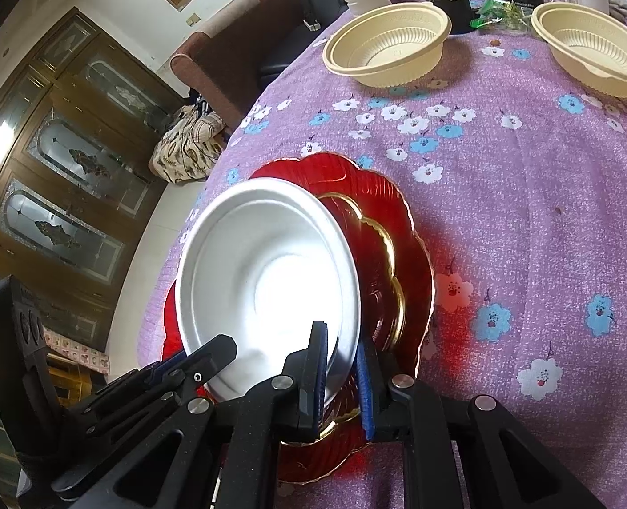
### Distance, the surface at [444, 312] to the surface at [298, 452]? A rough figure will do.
11 centimeters

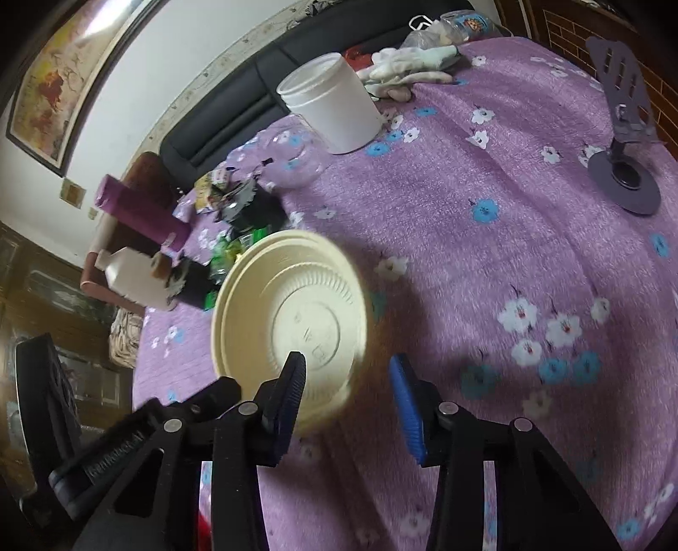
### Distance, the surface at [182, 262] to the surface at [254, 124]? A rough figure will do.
112 centimeters

